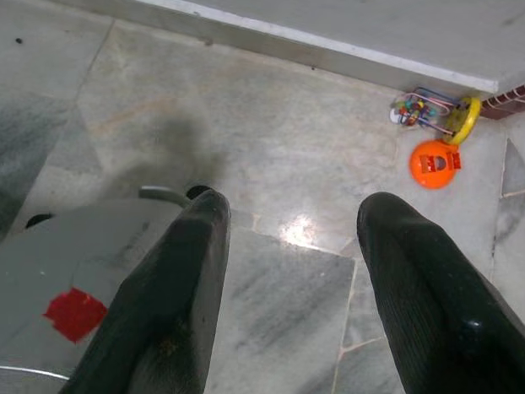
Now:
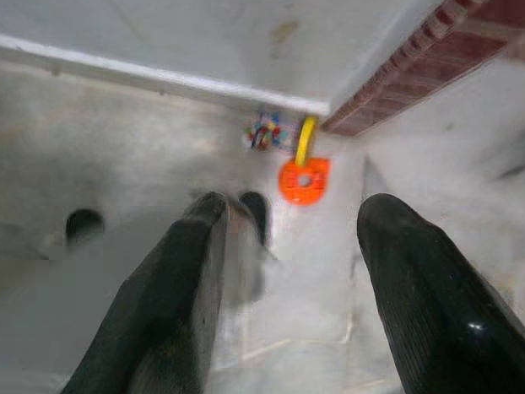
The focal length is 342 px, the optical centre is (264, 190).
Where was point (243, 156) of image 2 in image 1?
[390, 133]
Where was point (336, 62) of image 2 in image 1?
out of view
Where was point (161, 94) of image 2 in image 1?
[312, 68]
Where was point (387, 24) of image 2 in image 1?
out of view
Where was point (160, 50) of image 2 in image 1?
[374, 14]
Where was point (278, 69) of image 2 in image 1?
[497, 36]
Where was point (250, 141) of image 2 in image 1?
[398, 118]
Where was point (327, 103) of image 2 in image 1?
[502, 79]
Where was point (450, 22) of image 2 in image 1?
out of view
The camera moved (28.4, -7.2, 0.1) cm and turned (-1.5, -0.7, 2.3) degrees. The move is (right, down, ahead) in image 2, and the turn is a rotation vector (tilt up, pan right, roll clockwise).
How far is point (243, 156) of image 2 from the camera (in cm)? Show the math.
Match in image 1: (390, 133)
Lens distortion: small
Without the rotation = (390, 133) rotated by (1.5, 0.7, -2.3) degrees = (393, 118)
Parallax in x = 393 − 243 = 150 px
Pixels from centre = 393 − 264 = 129 px
Depth = (focal length × move right − pixels from centre × move ahead) ÷ parallax = (342 × 28.4 − 129 × 0.1) ÷ 150 = (9712.8 − 12.9) ÷ 150 = 9699.9 ÷ 150 = 64.7 cm
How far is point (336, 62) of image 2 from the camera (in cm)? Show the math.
Match in image 1: out of view, so can't triangulate
Depth by eye ≈ 37.4 cm
